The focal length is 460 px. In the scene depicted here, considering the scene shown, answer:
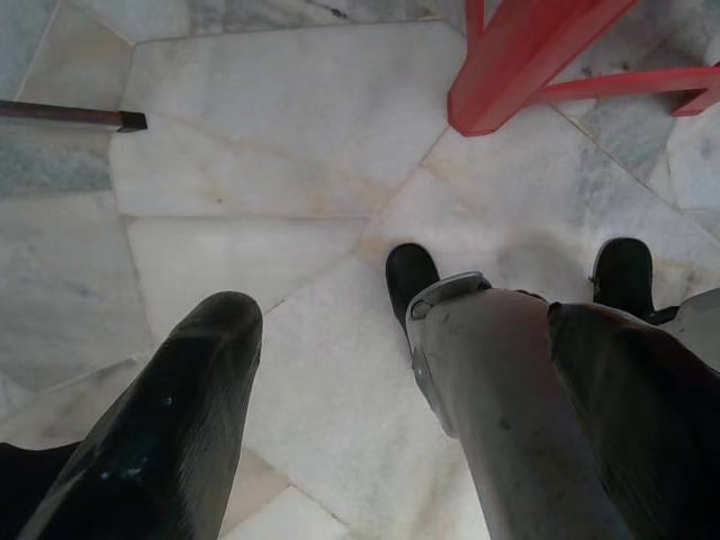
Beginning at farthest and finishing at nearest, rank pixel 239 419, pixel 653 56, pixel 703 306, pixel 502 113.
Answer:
pixel 653 56 → pixel 502 113 → pixel 703 306 → pixel 239 419

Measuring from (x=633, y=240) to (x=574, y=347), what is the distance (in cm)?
61.3

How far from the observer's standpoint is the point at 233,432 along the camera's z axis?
0.265 feet

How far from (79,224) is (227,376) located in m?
0.67

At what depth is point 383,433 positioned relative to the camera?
2.094 ft

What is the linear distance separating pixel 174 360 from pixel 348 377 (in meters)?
0.58

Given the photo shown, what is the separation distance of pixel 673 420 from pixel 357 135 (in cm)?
59.1

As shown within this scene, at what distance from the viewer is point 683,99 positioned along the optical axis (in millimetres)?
585

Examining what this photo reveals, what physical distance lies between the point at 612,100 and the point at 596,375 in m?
0.65

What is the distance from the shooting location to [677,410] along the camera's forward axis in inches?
2.51

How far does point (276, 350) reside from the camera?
2.086ft

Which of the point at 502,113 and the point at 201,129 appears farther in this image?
the point at 201,129

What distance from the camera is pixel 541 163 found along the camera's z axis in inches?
24.28

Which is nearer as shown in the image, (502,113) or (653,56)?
(502,113)

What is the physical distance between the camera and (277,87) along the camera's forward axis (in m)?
0.61

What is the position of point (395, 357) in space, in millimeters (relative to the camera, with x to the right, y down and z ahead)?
(43, 122, 634)

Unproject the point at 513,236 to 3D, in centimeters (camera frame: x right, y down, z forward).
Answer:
(20.4, -4.4, 62.6)

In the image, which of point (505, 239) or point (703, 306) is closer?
point (703, 306)

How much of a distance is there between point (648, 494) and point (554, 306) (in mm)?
46

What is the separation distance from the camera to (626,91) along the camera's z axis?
0.50 metres

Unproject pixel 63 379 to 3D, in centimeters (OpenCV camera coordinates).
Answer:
(-42.6, 15.7, 64.7)

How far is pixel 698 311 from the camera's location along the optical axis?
425mm

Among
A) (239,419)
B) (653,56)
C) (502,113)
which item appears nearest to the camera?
(239,419)
